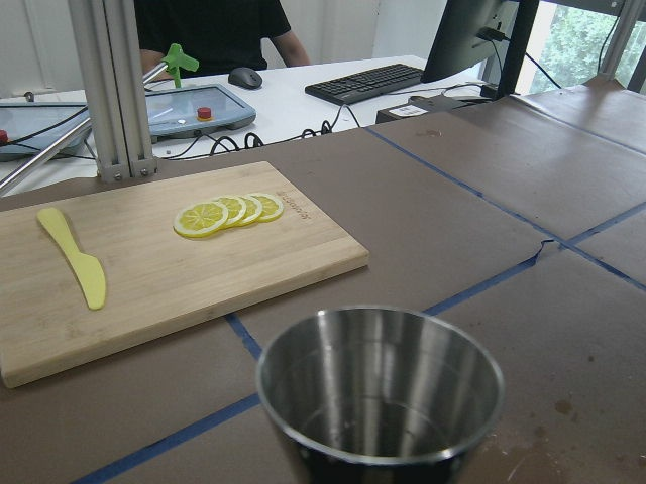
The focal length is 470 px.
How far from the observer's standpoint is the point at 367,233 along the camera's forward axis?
54.8cm

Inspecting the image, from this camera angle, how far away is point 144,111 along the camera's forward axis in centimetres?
56.3

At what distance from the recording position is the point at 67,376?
355 mm

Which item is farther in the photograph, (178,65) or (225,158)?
(178,65)

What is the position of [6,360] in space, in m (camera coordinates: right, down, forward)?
(-0.233, 0.085, 0.343)

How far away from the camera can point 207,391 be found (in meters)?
0.354

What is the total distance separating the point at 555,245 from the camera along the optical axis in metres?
0.559

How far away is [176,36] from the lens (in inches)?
58.15

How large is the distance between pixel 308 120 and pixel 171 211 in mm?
649

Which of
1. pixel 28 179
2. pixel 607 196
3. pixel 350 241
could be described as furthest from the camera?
pixel 28 179

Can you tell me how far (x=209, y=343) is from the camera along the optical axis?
0.393 metres

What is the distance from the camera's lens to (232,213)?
1.675 ft

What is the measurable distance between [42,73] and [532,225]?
2.308 m

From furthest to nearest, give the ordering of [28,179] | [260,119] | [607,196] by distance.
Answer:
[260,119]
[28,179]
[607,196]

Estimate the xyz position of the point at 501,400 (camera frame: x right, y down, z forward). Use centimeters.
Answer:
(6.3, 5.6, 16.7)

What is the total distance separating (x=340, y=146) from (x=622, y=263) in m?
0.417

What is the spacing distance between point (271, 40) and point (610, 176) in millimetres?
1308

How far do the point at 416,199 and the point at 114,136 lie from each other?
0.384 meters

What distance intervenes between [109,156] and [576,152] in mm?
734

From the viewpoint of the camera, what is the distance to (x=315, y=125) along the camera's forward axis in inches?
42.54

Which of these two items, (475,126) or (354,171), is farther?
(475,126)

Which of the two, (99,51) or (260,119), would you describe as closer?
(99,51)

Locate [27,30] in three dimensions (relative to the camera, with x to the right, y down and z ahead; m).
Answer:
(-1.280, -0.927, 2.017)
